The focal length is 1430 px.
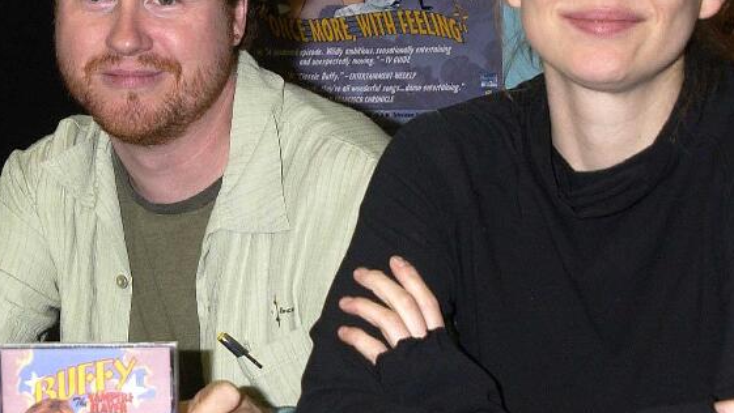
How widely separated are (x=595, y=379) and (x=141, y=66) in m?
0.79

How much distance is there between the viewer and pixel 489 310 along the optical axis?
174 centimetres

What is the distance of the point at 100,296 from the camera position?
2.15 meters

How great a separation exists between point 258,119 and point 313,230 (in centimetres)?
20

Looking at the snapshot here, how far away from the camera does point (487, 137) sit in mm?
1810

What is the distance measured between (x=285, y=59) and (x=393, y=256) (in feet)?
4.61

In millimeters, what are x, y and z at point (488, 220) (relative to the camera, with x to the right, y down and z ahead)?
(146, 17, 1758)

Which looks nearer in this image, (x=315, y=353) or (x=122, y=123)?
(x=315, y=353)

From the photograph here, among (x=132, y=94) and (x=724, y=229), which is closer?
(x=724, y=229)

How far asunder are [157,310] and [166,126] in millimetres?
293

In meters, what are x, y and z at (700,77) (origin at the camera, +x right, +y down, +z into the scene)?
(0.40, -0.16, 1.79)

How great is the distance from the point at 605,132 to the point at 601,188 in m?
0.08

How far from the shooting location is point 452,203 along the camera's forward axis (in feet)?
5.74

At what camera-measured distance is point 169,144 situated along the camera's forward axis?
2089 millimetres

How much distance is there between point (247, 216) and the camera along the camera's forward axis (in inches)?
80.5

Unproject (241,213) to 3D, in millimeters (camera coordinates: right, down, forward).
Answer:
(-180, 10, 2047)

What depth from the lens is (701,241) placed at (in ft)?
5.49

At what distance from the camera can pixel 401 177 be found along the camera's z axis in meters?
1.75

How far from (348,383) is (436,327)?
0.12m

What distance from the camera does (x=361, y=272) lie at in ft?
5.31
